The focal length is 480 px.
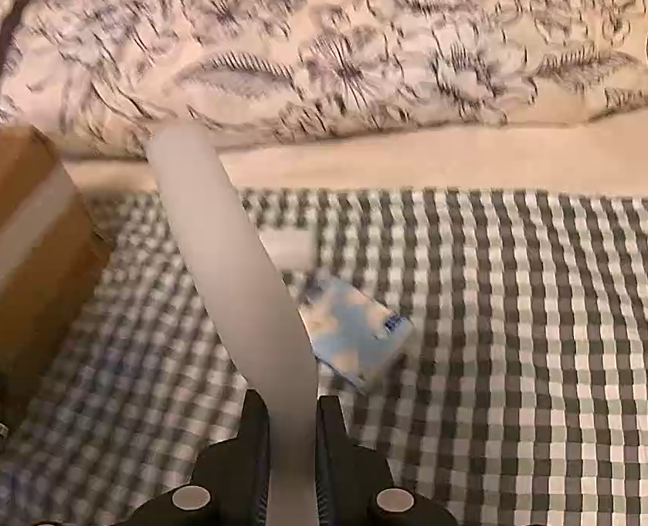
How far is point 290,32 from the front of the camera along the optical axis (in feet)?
1.414

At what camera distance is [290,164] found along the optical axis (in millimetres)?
466

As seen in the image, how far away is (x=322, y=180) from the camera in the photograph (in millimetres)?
439

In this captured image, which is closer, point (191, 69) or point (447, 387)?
point (447, 387)

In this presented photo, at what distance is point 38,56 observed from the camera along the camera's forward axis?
18.27 inches

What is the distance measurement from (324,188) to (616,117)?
0.328 meters

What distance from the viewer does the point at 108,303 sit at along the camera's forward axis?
37.9 cm

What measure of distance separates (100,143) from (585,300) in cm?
50.7

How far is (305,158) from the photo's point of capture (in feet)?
1.537

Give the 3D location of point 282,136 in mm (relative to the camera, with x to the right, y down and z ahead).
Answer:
(-41, -129, 471)

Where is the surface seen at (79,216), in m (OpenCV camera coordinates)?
(-0.207, -0.041, 0.368)

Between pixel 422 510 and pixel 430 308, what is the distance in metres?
0.254

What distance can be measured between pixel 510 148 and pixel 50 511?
0.484 metres

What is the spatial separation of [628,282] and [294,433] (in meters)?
0.285

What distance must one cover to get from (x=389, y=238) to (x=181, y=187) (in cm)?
25.4

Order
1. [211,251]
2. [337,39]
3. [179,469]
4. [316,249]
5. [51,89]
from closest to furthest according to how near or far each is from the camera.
1. [211,251]
2. [179,469]
3. [316,249]
4. [337,39]
5. [51,89]

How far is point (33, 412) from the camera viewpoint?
12.24 inches

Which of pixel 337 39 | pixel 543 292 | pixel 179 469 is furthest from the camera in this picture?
pixel 337 39

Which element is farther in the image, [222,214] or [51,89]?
[51,89]

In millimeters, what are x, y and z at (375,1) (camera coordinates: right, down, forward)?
(55, -260, 424)

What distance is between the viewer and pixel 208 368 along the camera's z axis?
319 mm

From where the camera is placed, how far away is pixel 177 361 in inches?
12.88
